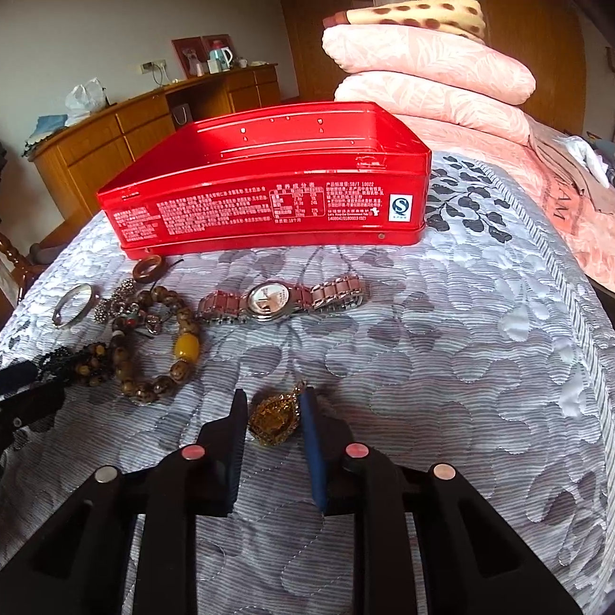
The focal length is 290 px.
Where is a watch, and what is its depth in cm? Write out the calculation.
Pixel: (274, 300)
Endpoints: (197, 313), (363, 285)
Apparent span = √((363 − 197)² + (313 − 285)²) = 168 px
Physical span ≈ 9.7 cm
Depth = focal length × physical span / apparent span = 290 × 9.7 / 168 = 16.7 cm
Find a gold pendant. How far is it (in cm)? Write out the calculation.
Pixel: (274, 419)
Endpoints: (272, 396), (290, 434)
Apparent span = √((290 − 272)² + (434 − 396)²) = 42 px
Physical span ≈ 1.8 cm
Depth = focal length × physical span / apparent span = 290 × 1.8 / 42 = 12.4 cm
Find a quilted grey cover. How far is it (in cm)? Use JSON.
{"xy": [482, 357], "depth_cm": 12.4}
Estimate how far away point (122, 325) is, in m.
0.173
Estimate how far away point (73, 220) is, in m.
1.406
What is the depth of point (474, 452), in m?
0.096
